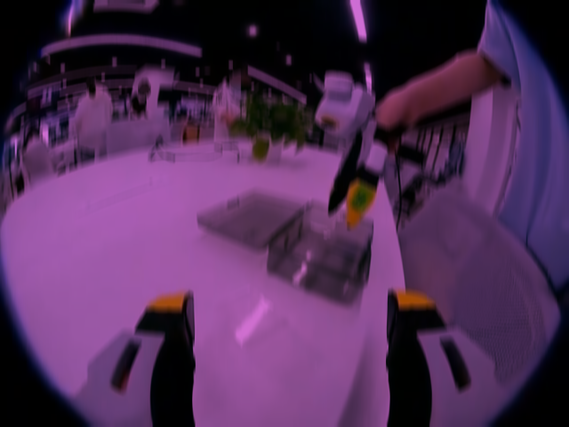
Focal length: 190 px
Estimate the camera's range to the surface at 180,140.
roughly 2494 mm
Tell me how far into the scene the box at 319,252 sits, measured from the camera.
roughly 281 mm
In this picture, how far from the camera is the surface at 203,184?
roughly 446 mm
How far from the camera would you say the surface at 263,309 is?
roughly 174 mm
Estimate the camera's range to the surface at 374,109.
roughly 212 mm
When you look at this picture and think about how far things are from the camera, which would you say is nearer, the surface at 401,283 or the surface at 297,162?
the surface at 401,283
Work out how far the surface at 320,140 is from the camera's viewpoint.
roughly 2058 mm
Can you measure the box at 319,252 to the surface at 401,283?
roughly 142 mm
